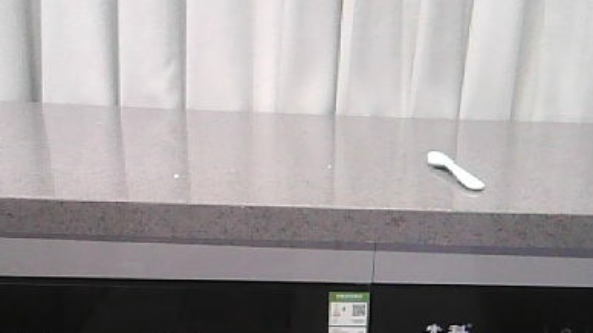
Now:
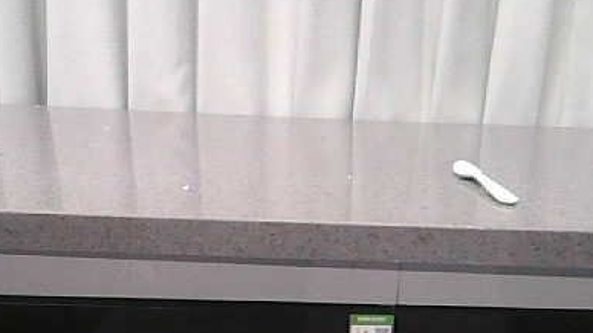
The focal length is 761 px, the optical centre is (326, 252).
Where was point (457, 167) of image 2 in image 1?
[430, 157]
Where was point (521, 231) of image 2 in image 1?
[486, 213]
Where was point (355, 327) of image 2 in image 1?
[334, 304]
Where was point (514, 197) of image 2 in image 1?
[481, 184]
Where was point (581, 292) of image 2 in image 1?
[542, 270]
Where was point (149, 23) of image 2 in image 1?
[139, 24]
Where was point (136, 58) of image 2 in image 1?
[127, 57]
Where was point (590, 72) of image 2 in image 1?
[560, 70]
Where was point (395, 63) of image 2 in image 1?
[374, 61]
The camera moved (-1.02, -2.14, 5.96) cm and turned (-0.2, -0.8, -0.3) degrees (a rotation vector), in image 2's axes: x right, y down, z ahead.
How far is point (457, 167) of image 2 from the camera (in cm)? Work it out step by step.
In image 1: (430, 157)
Lens distortion: small
Without the rotation = (430, 157) rotated by (0.2, 0.8, 0.3) degrees = (441, 155)
Shift in x = 441 - 457 = -16 px
Pixels from centre = 441 - 326 = 115 px
Depth = (focal length × move right - pixels from centre × move ahead) / shift = (761 × (-1.02) - 115 × 5.96) / (-16) = (-776.22 - 685.4) / (-16) = -1461.62 / (-16) = 91.4 cm
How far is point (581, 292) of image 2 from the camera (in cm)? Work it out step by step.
In image 1: (542, 270)
Lens distortion: small
Without the rotation = (542, 270) rotated by (0.2, 0.8, 0.3) degrees = (553, 269)
Shift in x = 553 - 581 = -28 px
Pixels from centre = 553 - 326 = 227 px
Depth = (focal length × move right - pixels from centre × move ahead) / shift = (761 × (-1.02) - 227 × 5.96) / (-28) = (-776.22 - 1352.92) / (-28) = -2129.14 / (-28) = 76.0 cm
